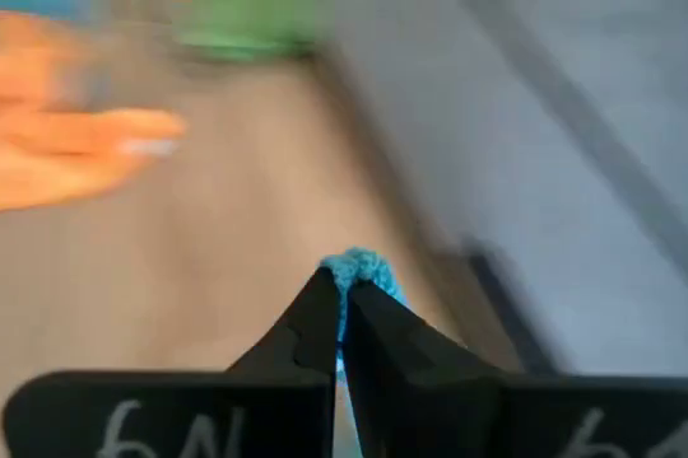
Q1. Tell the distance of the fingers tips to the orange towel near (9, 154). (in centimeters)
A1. 44.1 cm

